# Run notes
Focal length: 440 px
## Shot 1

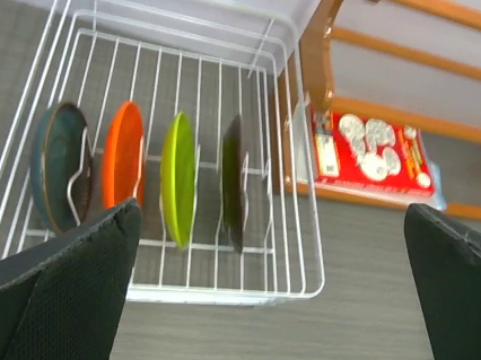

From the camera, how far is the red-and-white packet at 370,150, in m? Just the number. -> 0.646
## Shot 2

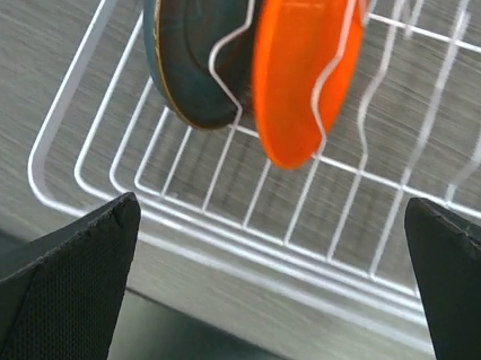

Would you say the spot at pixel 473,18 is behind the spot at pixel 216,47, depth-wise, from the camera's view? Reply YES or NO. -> YES
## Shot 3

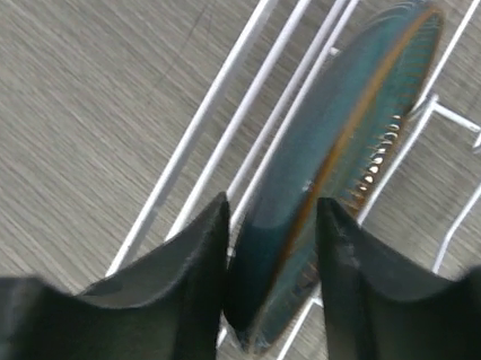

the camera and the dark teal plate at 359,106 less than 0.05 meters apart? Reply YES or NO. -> NO
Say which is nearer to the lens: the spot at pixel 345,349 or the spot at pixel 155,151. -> spot at pixel 345,349
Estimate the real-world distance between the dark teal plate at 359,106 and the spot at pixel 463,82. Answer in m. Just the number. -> 0.152
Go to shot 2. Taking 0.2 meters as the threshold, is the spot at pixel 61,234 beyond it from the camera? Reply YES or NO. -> NO
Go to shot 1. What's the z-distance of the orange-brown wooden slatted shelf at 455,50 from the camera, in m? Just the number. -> 0.601
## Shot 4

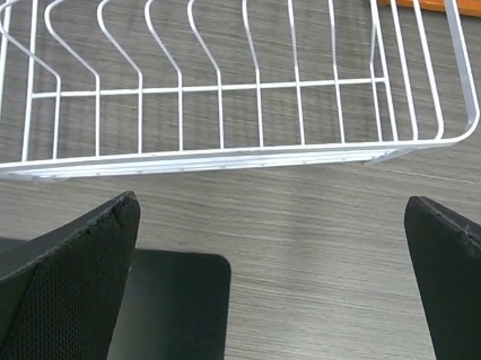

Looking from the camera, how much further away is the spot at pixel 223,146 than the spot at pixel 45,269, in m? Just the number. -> 0.255
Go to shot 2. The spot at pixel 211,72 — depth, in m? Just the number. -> 0.248
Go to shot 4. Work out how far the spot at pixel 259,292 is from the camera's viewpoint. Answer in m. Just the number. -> 0.327
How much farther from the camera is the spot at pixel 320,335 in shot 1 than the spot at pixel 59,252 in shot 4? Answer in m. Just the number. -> 0.430
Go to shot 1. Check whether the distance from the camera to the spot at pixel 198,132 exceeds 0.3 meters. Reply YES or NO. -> YES
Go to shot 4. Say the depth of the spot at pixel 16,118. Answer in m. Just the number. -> 0.358
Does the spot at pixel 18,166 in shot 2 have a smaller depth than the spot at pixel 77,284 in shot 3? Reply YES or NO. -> NO
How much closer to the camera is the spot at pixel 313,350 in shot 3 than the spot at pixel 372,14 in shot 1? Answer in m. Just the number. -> 0.325
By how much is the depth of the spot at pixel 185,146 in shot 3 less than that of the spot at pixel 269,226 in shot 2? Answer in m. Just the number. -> 0.077
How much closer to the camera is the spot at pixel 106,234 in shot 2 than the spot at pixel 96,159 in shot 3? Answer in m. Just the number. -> 0.119
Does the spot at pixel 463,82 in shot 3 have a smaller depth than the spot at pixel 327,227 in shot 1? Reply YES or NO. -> YES
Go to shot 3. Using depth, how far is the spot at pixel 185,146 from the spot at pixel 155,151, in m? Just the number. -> 0.017
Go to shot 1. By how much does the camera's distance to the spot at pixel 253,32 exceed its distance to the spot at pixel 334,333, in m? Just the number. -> 0.098
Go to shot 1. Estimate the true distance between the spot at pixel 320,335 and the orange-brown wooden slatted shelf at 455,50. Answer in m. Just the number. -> 0.436
